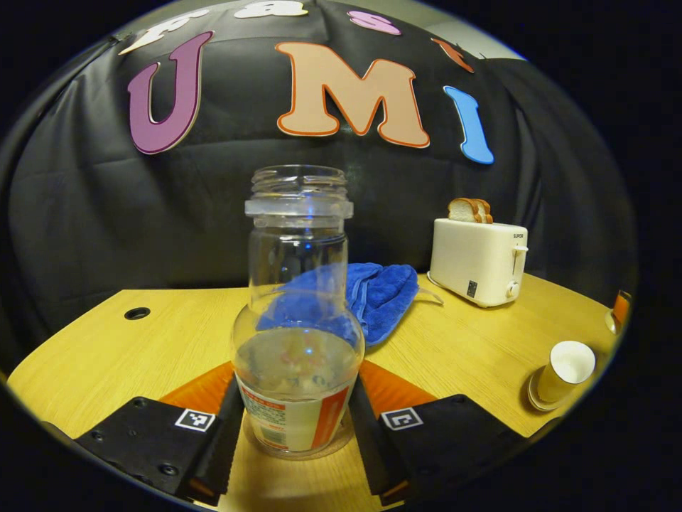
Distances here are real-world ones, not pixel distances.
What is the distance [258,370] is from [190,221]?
410 mm

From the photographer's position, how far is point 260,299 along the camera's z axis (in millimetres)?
81

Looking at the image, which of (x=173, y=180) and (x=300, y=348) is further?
(x=173, y=180)

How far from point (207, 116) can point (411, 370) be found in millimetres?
560

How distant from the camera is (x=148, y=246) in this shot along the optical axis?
34.9cm

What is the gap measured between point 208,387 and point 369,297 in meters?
0.23

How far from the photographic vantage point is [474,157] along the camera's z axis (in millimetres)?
486

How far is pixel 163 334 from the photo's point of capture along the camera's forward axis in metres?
0.22

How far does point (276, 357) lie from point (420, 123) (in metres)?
0.57

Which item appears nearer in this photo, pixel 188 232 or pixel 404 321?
pixel 404 321

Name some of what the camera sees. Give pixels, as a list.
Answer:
- water bottle (298, 333)

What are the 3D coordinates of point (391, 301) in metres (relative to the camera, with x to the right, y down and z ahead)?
(0.065, 0.063, 0.277)

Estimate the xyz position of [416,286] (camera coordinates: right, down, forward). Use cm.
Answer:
(11.6, 5.1, 33.0)

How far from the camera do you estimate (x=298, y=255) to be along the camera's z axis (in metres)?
0.08

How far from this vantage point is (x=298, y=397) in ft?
0.24

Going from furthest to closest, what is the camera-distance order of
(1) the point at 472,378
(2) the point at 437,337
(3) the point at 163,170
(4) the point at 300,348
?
(3) the point at 163,170 > (2) the point at 437,337 > (1) the point at 472,378 > (4) the point at 300,348

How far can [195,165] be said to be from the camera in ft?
1.11

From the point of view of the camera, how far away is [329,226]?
0.256 feet
